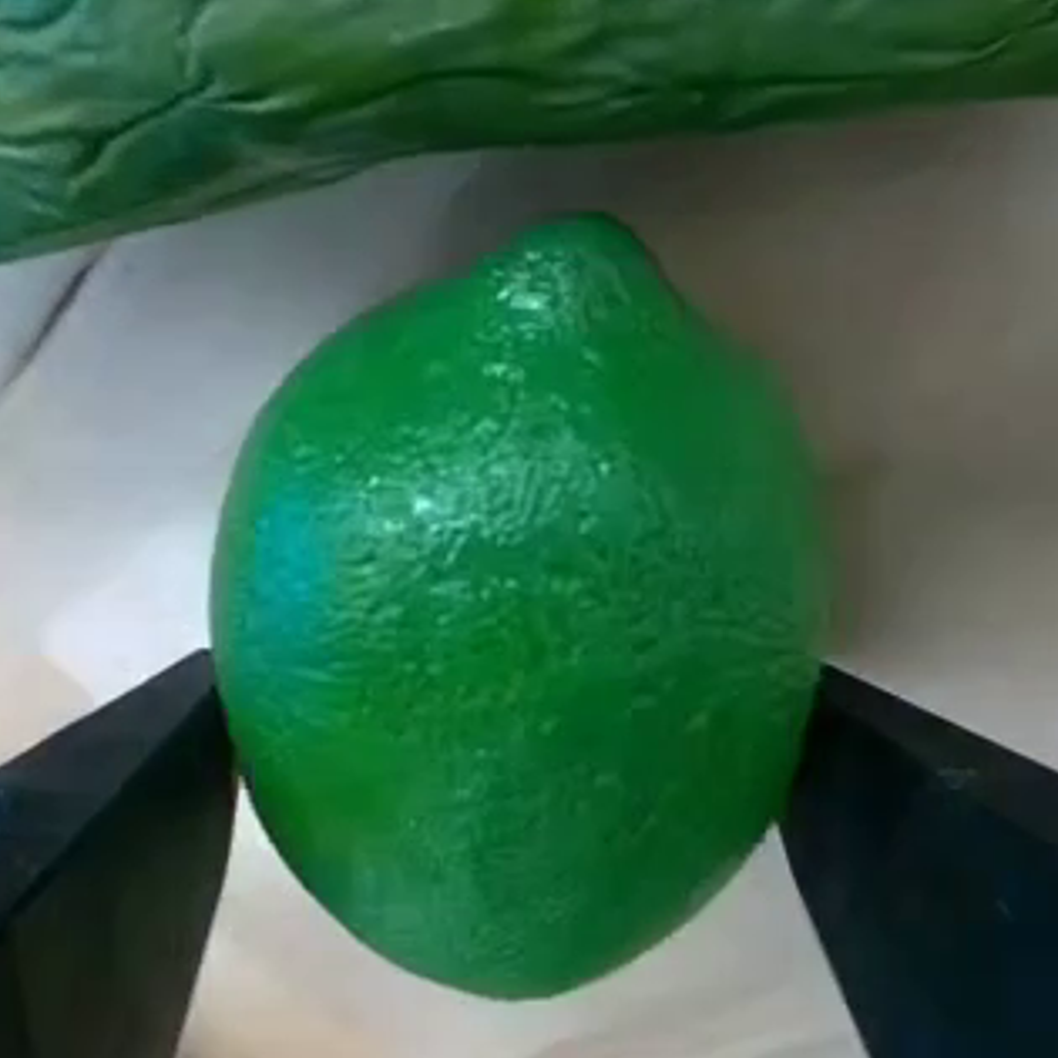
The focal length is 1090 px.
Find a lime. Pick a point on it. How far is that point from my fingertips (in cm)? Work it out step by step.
Where the fingertips would meet: pixel (524, 706), depth ≈ 11.0 cm
Lime: pixel (515, 589), depth ≈ 7.7 cm
Forward = object depth − fingertip depth = 7.7 − 11.0 = -3.3 cm
Right of the fingertips ≈ -0.4 cm
Down from the fingertips ≈ -1.4 cm
Total distance = √(forward² + right² + down²) = √((-3.3)² + (-0.4)² + (-1.4)²) = 3.6 cm
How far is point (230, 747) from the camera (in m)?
0.100
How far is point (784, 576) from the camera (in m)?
0.081
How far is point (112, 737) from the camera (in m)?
0.083
